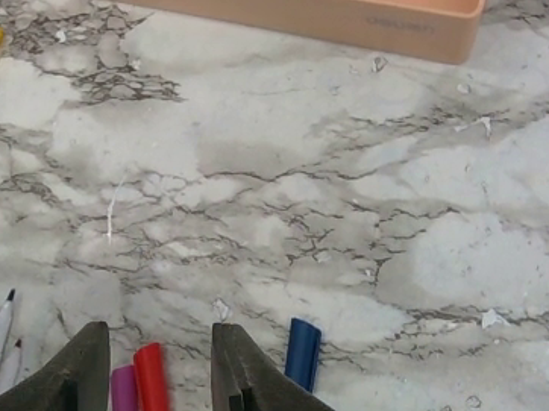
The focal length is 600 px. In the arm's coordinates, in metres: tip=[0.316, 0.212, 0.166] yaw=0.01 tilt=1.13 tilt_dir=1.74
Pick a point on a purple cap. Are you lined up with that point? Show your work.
Purple cap: at (125, 407)
Where the gripper would land if lowered straight down: (267, 362)
Offset right in the image ≈ -0.071 m
Offset up in the image ≈ -0.021 m
Image right, in the arm's axes = (cos(yaw), sin(yaw)) = (cos(0.01), sin(0.01)) = (1.000, 0.010)
Image up, in the arm's axes = (-sin(yaw), cos(yaw)) = (-0.010, 1.000)
Move = offset right × image right + offset up × image up = -0.071 × (1.000, 0.010) + (-0.021) × (-0.010, 1.000) = (-0.071, -0.022) m
Goal = tip + move = (0.316, 0.212) + (-0.071, -0.022) = (0.245, 0.190) m
Length of the move = √((-0.071)² + (-0.022)²) = 0.074 m
Lined up (within 0.02 m)? 0.074 ≥ 0.02, so no
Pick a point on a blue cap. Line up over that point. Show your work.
Blue cap: at (302, 352)
Where the gripper would land if lowered straight down: (267, 362)
Offset right in the image ≈ 0.018 m
Offset up in the image ≈ 0.003 m
Image right, in the arm's axes = (cos(yaw), sin(yaw)) = (cos(0.01), sin(0.01)) = (1.000, 0.010)
Image up, in the arm's axes = (-sin(yaw), cos(yaw)) = (-0.010, 1.000)
Move = offset right × image right + offset up × image up = 0.018 × (1.000, 0.010) + 0.003 × (-0.010, 1.000) = (0.018, 0.003) m
Goal = tip + move = (0.316, 0.212) + (0.018, 0.003) = (0.334, 0.215) m
Length of the move = √(0.018² + 0.003²) = 0.018 m
Lined up to begin with (within 0.02 m)? 0.018 < 0.02, so yes
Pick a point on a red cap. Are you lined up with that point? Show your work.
Red cap: at (152, 384)
Where the gripper would land if lowered straight down: (267, 362)
Offset right in the image ≈ -0.056 m
Offset up in the image ≈ -0.010 m
Image right, in the arm's axes = (cos(yaw), sin(yaw)) = (cos(0.01), sin(0.01)) = (1.000, 0.010)
Image up, in the arm's axes = (-sin(yaw), cos(yaw)) = (-0.010, 1.000)
Move = offset right × image right + offset up × image up = -0.056 × (1.000, 0.010) + (-0.010) × (-0.010, 1.000) = (-0.056, -0.011) m
Goal = tip + move = (0.316, 0.212) + (-0.056, -0.011) = (0.260, 0.201) m
Length of the move = √((-0.056)² + (-0.011)²) = 0.057 m
Lined up (within 0.02 m)? 0.057 ≥ 0.02, so no
